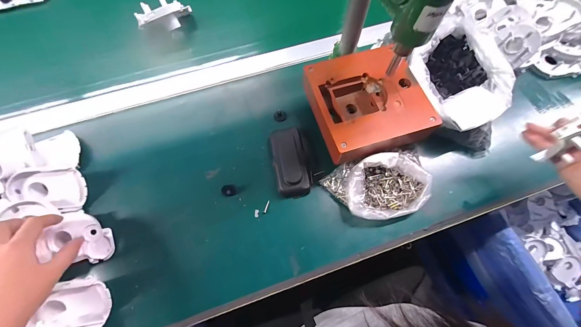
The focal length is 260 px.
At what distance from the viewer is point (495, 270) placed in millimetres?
569

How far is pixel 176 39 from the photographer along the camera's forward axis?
504mm

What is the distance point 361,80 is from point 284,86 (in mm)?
133

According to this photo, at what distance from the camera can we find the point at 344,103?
1.323 feet

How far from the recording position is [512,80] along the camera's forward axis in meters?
0.394

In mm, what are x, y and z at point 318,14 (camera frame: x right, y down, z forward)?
(51, -278, 483)

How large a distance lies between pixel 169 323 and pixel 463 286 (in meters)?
0.682

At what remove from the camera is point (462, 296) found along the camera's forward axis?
66.1cm

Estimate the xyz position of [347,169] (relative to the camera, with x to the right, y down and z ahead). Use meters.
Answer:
(0.083, 0.009, 0.377)

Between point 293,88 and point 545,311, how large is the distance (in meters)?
0.599

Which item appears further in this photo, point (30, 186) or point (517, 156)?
point (517, 156)

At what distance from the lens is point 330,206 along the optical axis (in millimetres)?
376

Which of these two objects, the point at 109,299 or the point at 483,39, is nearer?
the point at 109,299

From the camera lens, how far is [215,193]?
0.384m

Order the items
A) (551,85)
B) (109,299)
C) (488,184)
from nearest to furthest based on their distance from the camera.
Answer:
1. (109,299)
2. (488,184)
3. (551,85)

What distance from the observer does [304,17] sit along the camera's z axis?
496 millimetres

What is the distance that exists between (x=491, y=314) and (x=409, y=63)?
0.606 m

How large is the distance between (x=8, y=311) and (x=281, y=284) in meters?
0.267

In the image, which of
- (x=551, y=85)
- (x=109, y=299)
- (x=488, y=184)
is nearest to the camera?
(x=109, y=299)

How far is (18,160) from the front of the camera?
35.3cm

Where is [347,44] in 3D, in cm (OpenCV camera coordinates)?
(8.8, -18.4, 40.1)

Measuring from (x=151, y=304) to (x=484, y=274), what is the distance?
0.684 metres

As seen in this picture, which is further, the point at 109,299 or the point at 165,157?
the point at 165,157
